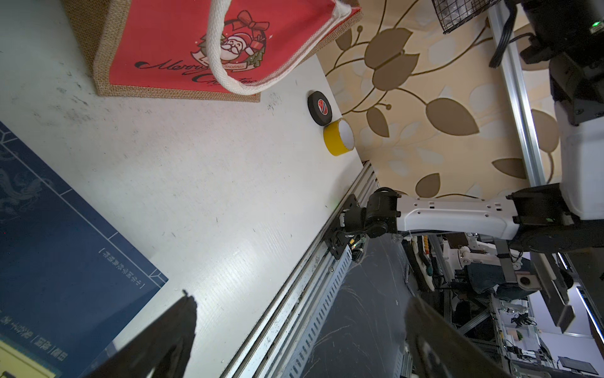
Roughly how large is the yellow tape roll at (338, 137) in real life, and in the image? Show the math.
Physical span ≈ 8.5 cm
Edge pixels: (332, 122), (345, 152)
Apparent span = √((345 - 332)² + (152 - 122)²) = 33 px
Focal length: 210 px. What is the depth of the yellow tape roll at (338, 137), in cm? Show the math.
Depth = focal length × physical span / apparent span = 210 × 8.5 / 33 = 54.1 cm
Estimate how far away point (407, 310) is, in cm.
9.3
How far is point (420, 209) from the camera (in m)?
0.430
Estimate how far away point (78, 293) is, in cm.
17.2
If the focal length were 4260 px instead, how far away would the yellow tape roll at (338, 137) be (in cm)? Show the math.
Depth = focal length × physical span / apparent span = 4260 × 8.5 / 33 = 1097.3 cm
